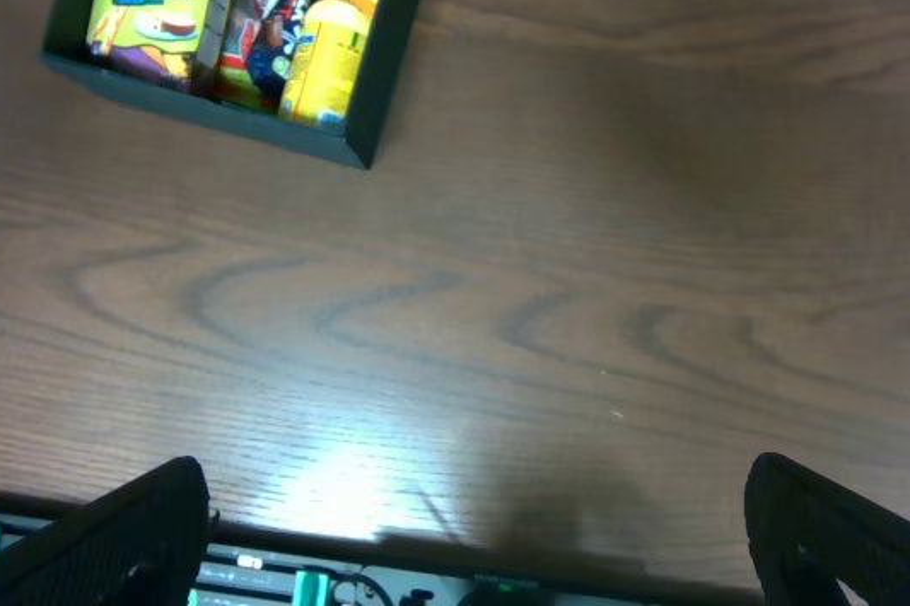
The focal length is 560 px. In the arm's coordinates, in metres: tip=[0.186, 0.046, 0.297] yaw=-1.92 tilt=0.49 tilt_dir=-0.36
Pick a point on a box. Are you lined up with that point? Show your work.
Box: at (345, 147)
Spot straight below the gripper: (468, 370)
Gap right in the image: about -0.080 m
Gap up in the image: about 0.146 m
Image right, in the arm's axes = (cos(yaw), sin(yaw)) = (cos(-1.92), sin(-1.92)) = (-0.342, -0.940)
Image up, in the arm's axes = (-sin(yaw), cos(yaw)) = (0.940, -0.342)
Move = gap right * image right + gap up * image up = -0.080 * (-0.342, -0.940) + 0.146 * (0.940, -0.342) = (0.165, 0.025) m
Target = tip + move = (0.186, 0.046) + (0.165, 0.025) = (0.351, 0.071) m
Distance to move = sqrt(0.165^2 + 0.025^2) = 0.167 m
Lined up (within 0.02 m)? 0.167 >= 0.02, so no
